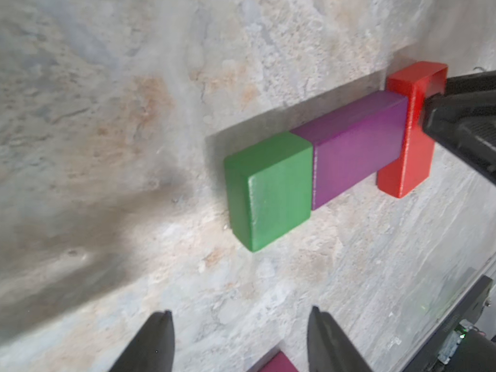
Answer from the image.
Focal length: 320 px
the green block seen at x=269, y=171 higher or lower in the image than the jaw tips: higher
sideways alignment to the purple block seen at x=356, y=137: 0.04 m right
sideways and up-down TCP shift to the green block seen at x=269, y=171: 0.01 m right; 0.03 m up
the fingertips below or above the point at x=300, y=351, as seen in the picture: above
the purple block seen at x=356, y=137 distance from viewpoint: 0.12 m
